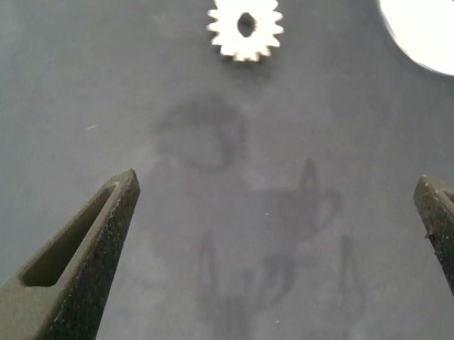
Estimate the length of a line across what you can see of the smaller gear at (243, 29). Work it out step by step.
Actual span ≈ 4.5 cm
Opposite edges: (208, 29), (283, 29)
Apparent span = 283 − 208 = 75 px
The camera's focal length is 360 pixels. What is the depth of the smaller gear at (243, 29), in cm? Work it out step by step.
Distance from the camera = focal length × actual span ÷ apparent span = 360 × 4.5 ÷ 75 = 21.6 cm
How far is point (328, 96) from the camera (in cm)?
25.5
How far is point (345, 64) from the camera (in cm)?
25.2
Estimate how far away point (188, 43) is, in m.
0.23
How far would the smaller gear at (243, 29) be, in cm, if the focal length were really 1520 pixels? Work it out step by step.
Distance from the camera = focal length × actual span ÷ apparent span = 1520 × 4.5 ÷ 75 = 91.2 cm
